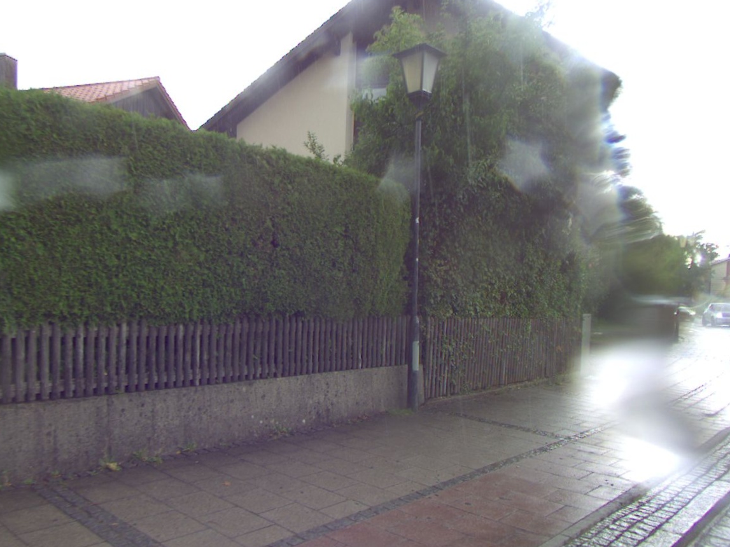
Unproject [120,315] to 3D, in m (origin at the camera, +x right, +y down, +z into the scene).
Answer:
(-1.88, 0.31, 4.65)

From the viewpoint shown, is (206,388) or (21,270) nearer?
(21,270)

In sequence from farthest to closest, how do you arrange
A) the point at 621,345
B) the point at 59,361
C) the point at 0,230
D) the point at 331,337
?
the point at 621,345, the point at 331,337, the point at 59,361, the point at 0,230

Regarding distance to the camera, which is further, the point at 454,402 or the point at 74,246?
the point at 454,402

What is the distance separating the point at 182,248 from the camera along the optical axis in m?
5.04

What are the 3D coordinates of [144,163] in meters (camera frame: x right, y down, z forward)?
(-1.72, -0.83, 4.78)

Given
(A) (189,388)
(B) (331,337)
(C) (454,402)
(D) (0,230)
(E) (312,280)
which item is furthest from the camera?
(C) (454,402)

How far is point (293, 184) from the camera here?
20.0ft

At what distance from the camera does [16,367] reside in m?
4.36

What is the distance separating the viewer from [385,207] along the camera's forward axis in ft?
23.2

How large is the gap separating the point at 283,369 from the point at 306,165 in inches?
77.1

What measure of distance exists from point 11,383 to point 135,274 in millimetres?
1210

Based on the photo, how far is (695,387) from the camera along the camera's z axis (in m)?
11.8

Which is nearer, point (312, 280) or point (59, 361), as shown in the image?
point (59, 361)

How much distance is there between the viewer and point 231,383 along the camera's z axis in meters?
5.52

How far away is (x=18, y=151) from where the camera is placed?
4.05 meters

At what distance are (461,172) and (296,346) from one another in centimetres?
321

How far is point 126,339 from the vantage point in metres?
4.71

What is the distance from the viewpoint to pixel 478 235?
356 inches

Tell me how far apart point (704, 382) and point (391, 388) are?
794cm

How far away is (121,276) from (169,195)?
2.48 feet

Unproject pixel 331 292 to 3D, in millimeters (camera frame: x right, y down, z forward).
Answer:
(-356, 195, 6504)

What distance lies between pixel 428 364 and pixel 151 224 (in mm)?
4315
